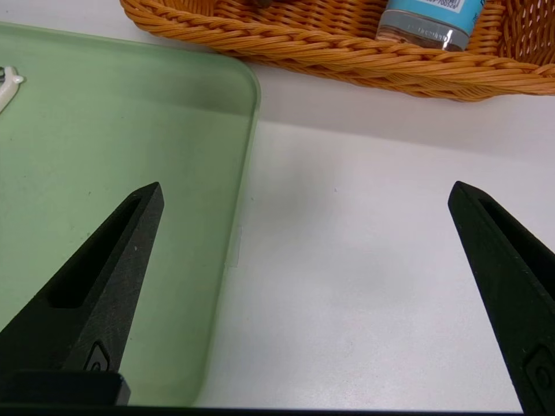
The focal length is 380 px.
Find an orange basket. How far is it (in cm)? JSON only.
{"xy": [553, 47], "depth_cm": 24.2}
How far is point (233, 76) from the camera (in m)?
0.295
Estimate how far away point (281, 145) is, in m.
0.290
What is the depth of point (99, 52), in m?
0.303
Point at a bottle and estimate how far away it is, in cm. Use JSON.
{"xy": [432, 23], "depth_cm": 22.6}
